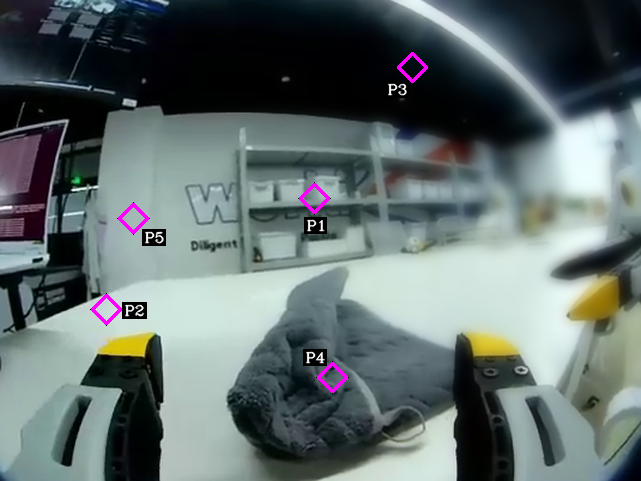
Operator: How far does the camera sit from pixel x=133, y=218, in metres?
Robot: About 2.12m from the camera.
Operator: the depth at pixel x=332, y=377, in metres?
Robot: The camera is 0.16m from pixel x=332, y=377.
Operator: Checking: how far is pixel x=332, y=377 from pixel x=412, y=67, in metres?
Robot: Approximately 3.38m.
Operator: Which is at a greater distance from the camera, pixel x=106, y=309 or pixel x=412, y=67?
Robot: Pixel x=412, y=67.
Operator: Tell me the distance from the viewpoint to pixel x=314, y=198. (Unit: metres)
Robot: It's roughly 2.61m from the lens.
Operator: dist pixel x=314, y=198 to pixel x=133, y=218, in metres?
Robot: approx 1.96m
